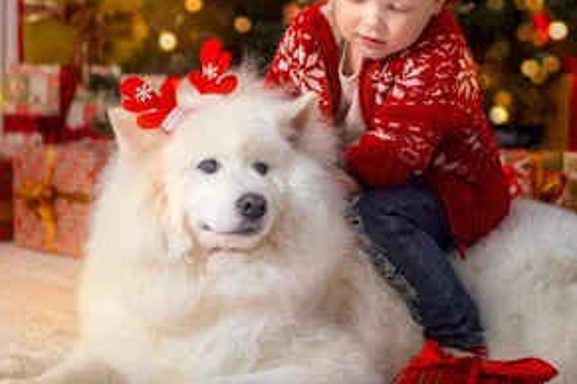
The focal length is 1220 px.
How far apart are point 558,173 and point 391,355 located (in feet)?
3.80

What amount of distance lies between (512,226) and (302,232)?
0.41m

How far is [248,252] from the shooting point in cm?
151

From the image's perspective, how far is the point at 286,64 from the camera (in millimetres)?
1862

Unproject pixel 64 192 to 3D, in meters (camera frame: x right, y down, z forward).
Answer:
(-0.52, 0.00, 2.86)

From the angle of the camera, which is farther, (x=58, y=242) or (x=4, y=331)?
(x=58, y=242)

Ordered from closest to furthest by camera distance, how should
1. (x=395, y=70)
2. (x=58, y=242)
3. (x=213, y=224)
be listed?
(x=213, y=224) → (x=395, y=70) → (x=58, y=242)

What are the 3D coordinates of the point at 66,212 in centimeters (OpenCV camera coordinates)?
(-51, 5, 286)

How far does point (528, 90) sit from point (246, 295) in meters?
1.56

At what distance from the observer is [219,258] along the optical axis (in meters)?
1.51

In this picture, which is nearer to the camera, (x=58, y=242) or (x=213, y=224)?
(x=213, y=224)

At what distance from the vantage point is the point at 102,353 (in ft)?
5.19

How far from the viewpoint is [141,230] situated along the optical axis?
1517mm

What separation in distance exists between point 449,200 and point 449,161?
7cm

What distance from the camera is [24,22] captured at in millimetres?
3203

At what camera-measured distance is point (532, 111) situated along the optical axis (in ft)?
9.55

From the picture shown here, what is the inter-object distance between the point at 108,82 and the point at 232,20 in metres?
0.36

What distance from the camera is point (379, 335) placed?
63.4 inches

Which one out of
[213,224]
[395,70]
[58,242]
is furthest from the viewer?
[58,242]

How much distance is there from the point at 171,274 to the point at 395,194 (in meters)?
0.38

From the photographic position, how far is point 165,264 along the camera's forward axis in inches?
59.7

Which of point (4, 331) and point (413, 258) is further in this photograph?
point (4, 331)

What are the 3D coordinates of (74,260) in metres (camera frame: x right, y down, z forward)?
(-0.48, 0.15, 2.80)
